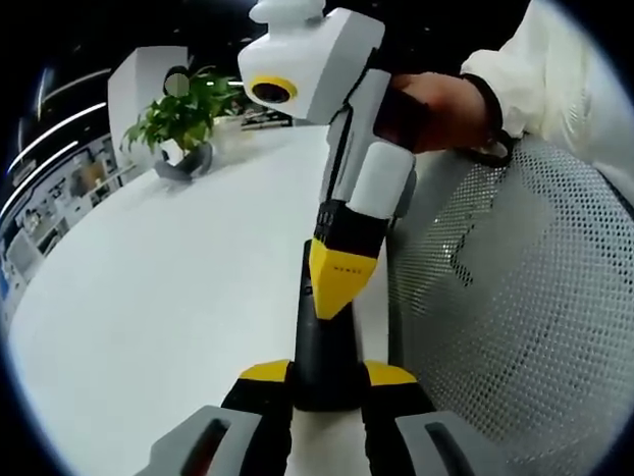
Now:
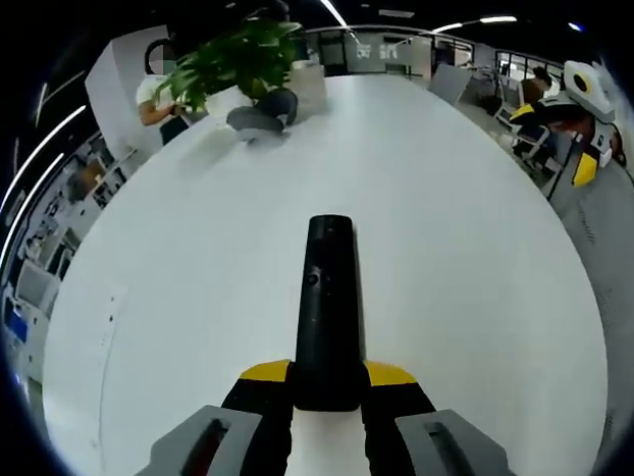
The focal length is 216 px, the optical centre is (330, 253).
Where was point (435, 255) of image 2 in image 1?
[166, 274]
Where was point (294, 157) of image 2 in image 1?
[174, 202]
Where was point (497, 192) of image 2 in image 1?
[286, 228]
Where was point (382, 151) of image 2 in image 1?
[222, 198]
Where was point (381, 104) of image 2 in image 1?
[289, 154]
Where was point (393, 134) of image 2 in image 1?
[253, 182]
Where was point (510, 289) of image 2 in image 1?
[190, 313]
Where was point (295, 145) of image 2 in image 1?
[185, 192]
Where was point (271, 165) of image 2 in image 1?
[160, 207]
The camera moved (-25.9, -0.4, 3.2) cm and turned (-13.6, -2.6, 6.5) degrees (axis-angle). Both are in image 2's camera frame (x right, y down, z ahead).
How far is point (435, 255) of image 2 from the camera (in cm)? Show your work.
Match in image 1: (166, 274)
Lens distortion: too large to triangulate
Depth ≈ 16.5 cm
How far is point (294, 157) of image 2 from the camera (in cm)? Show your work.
Match in image 1: (174, 202)
Lens distortion: too large to triangulate
Depth ≈ 29.3 cm
